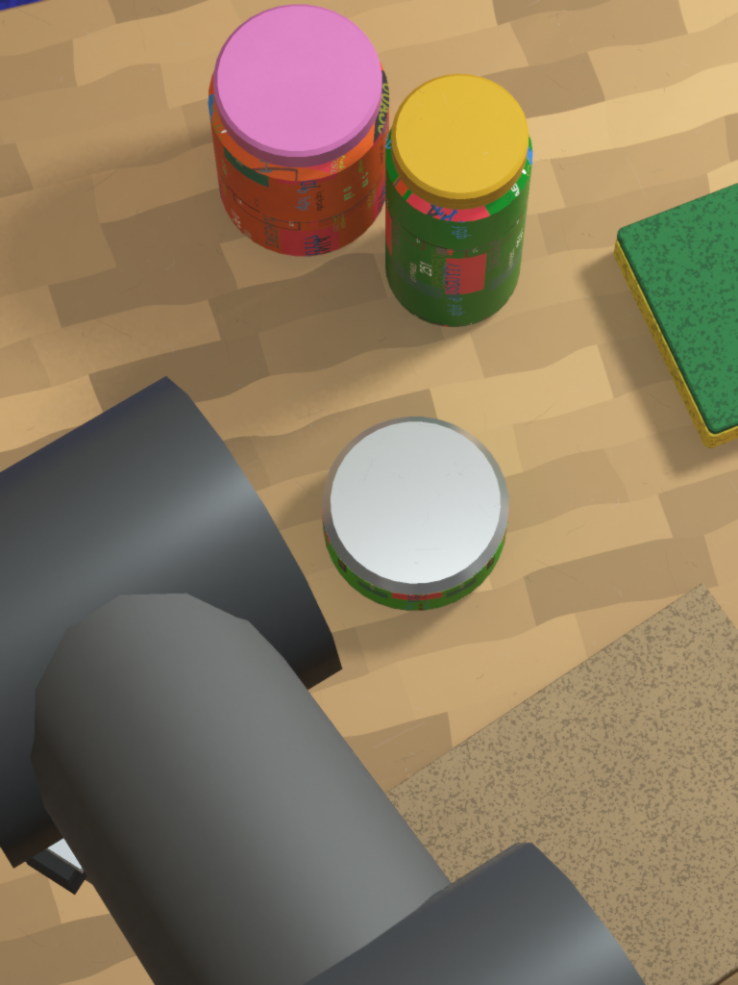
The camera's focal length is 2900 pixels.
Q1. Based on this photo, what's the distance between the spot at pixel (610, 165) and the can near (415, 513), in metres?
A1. 0.2

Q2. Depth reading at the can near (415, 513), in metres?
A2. 1.3

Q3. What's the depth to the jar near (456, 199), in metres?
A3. 1.2

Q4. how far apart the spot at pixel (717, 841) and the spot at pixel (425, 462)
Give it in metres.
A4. 0.2

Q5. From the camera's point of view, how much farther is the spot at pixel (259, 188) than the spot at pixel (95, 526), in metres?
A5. 0.5

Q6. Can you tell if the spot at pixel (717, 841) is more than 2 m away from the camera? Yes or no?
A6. no

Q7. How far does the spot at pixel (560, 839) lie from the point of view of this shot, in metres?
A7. 1.3

